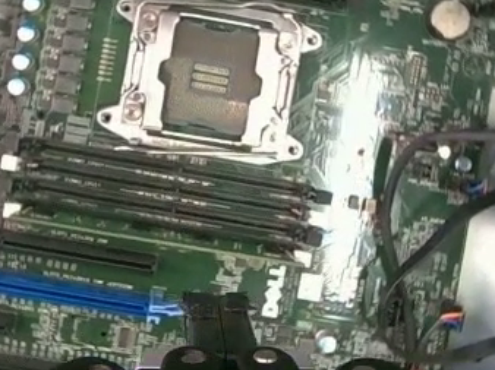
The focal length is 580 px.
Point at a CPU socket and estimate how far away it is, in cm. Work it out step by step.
Position in the image: (211, 68)
Edge pixels: (126, 63), (293, 92)
Apparent span = √((293 − 126)² + (92 − 63)²) = 169 px
True span ≈ 8.4 cm
Distance = focal length × true span ÷ apparent span = 580 × 8.4 ÷ 169 = 28.8 cm
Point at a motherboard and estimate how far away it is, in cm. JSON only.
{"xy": [150, 82], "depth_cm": 28.2}
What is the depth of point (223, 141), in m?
0.287
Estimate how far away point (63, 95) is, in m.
0.286
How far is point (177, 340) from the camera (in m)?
0.289
